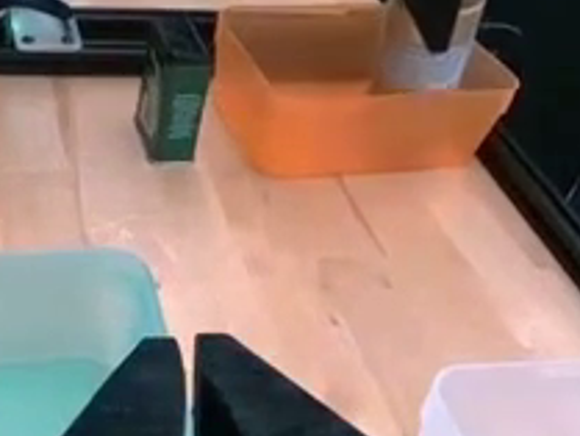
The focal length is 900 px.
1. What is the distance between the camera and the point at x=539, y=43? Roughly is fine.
1.55 m
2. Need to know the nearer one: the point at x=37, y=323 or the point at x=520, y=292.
the point at x=37, y=323
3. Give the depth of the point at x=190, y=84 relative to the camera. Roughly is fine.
0.57 m
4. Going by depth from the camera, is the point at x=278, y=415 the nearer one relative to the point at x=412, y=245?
yes
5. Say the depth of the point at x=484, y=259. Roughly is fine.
0.60 m
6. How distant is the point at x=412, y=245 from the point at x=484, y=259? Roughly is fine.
0.04 m
